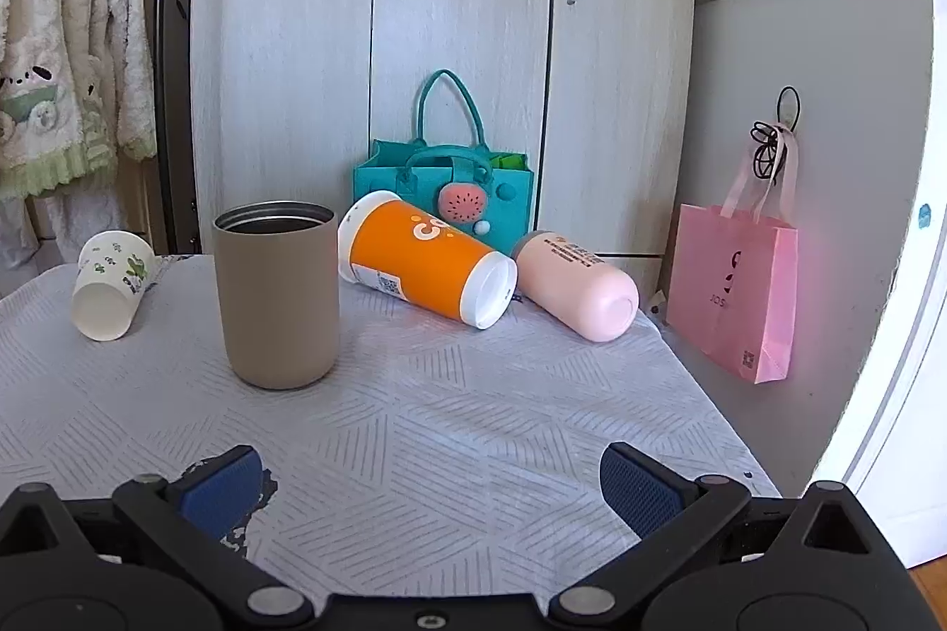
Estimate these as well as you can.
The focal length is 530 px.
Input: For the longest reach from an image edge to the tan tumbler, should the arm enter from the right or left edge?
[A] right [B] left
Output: A
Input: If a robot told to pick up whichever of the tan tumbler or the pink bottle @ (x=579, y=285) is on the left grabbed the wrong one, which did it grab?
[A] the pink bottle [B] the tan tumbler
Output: A
